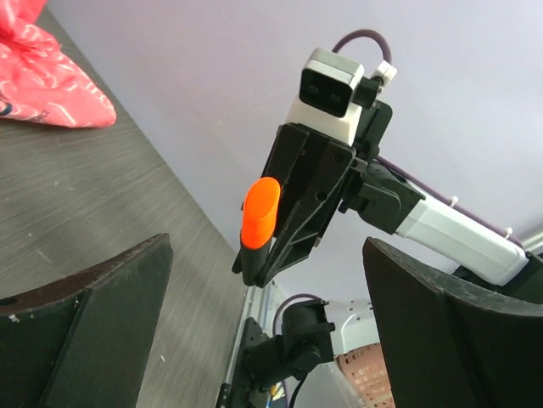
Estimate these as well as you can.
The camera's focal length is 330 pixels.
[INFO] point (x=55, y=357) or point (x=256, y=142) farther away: point (x=256, y=142)
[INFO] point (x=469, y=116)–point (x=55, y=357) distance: 30.1 inches
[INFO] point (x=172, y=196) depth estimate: 24.5 inches
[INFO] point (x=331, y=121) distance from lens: 10.6 inches
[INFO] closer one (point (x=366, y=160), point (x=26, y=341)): point (x=26, y=341)
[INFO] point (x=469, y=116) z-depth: 25.9 inches
